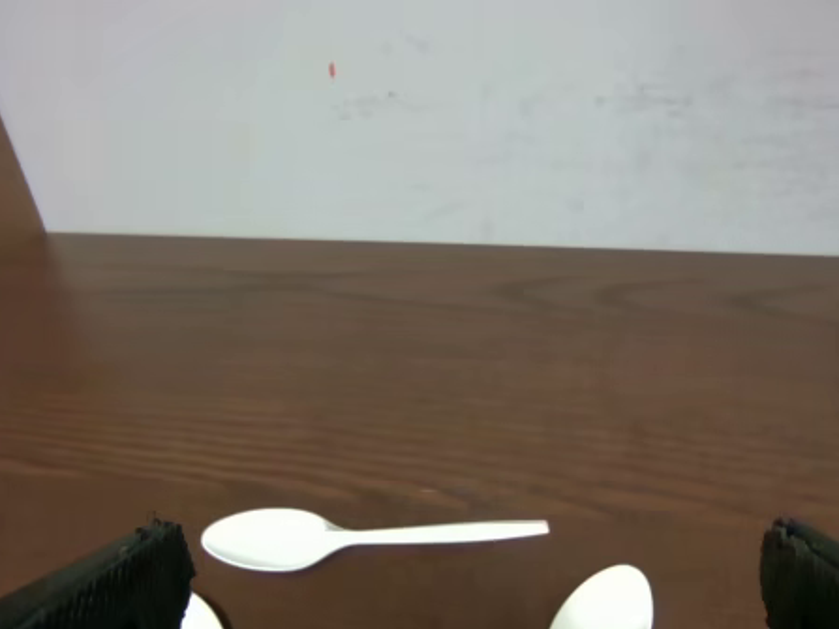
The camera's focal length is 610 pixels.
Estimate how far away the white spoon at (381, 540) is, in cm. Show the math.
True span ≈ 13.5 cm
Endpoints: (201, 540), (479, 540)
Span in pixels = 479 - 201 = 278 px
Depth = focal length · true span / span in pixels = 610 · 13.5 / 278 = 29.6 cm
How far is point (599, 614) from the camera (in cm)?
25.8
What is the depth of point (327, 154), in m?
0.579
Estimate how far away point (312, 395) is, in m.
0.409
